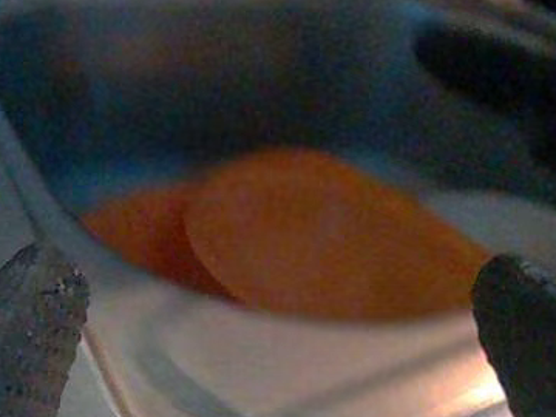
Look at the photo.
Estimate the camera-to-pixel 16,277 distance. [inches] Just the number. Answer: 3.2
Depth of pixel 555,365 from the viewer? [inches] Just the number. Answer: 3.3
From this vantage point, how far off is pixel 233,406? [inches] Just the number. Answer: 6.4
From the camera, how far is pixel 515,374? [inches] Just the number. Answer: 3.6
